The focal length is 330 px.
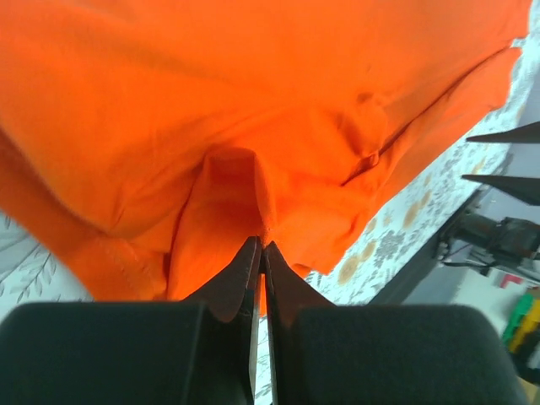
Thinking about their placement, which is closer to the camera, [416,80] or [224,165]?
[224,165]

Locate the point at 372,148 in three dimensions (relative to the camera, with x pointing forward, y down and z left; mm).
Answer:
(270, -46, -89)

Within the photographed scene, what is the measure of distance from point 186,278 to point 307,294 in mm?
114

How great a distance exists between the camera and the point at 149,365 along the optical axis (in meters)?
0.030

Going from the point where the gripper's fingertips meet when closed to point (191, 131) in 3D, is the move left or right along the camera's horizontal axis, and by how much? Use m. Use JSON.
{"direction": "left", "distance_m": 0.033}

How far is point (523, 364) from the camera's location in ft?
8.128

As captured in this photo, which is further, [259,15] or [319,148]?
[319,148]

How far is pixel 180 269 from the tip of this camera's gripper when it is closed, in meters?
0.055

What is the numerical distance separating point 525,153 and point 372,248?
2.124ft

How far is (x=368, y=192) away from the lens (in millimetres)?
292

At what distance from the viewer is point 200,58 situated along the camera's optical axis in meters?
0.148

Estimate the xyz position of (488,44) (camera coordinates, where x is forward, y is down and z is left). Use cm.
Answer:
(40.4, -19.9, -27.9)

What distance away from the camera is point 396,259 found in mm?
495

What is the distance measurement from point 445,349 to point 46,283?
16.6 cm

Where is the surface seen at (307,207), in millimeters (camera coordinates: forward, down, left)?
(244, 2, -33)

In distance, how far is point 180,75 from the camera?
146 mm

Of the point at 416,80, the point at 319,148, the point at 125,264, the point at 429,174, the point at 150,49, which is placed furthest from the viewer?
the point at 429,174

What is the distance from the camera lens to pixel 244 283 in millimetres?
91

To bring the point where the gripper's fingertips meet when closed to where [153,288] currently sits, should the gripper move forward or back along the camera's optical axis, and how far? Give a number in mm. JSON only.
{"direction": "forward", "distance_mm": 20}

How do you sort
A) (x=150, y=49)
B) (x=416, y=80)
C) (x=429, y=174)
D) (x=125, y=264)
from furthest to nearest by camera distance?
(x=429, y=174), (x=416, y=80), (x=125, y=264), (x=150, y=49)

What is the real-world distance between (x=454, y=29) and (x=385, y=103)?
0.469 feet

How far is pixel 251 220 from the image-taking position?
7.41 inches

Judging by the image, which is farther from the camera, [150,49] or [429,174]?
[429,174]

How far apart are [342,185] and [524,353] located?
3.150 meters

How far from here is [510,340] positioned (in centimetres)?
258.5

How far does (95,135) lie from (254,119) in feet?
0.287

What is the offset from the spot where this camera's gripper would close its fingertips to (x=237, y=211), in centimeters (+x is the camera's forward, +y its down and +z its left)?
(3.6, -1.5, 1.3)
